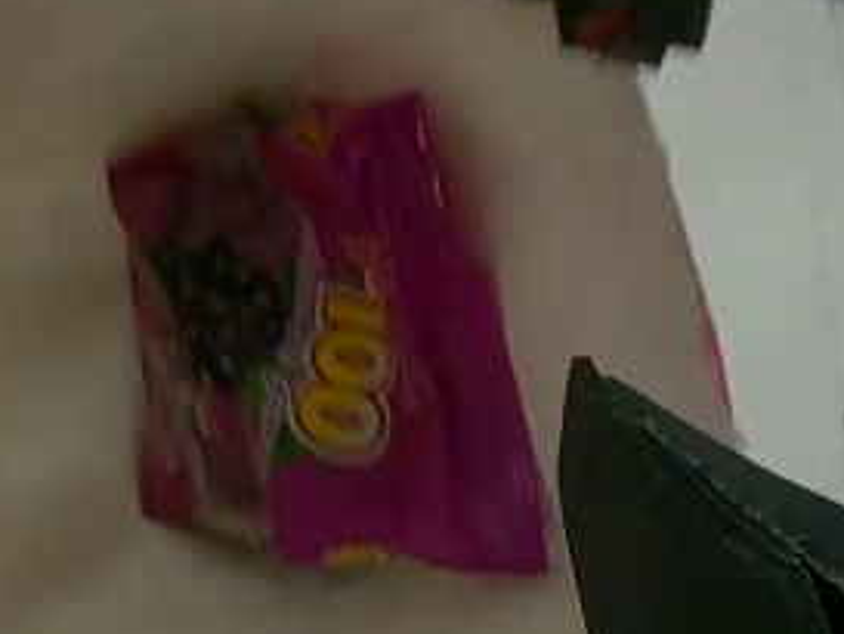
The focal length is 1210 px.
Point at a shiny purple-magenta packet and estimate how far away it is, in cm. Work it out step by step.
Location: (313, 335)
Endpoints: (305, 107), (349, 559)
Size in pixels = sqrt((349 - 305)**2 + (559 - 107)**2) = 454 px
True size ~ 13.2 cm
Distance = focal length * true size / size in pixels = 1210 * 13.2 / 454 = 35.2 cm
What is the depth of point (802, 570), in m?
0.088
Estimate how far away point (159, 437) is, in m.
0.410
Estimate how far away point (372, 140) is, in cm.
34.7
